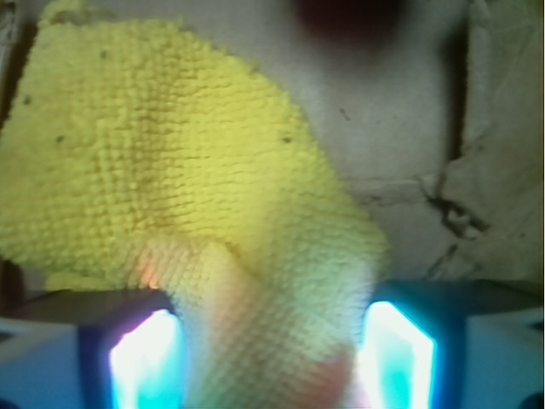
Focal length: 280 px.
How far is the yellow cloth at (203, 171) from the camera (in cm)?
5.6
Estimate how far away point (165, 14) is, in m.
0.06
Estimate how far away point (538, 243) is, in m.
0.06
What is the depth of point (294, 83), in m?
0.06
